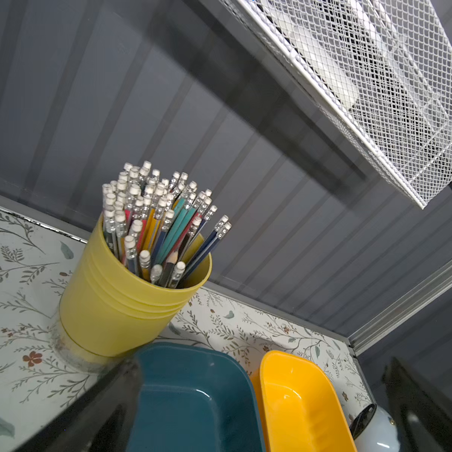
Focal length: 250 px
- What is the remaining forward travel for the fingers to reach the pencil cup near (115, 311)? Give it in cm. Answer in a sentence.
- In the pointing direction, the distance still to close between the jaws and the pencil cup is 10.3 cm.
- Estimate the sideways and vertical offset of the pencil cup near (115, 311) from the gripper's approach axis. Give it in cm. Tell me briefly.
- Go 12.7 cm to the left and 7.4 cm down.
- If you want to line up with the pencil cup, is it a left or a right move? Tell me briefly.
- The pencil cup lies to the gripper's left.
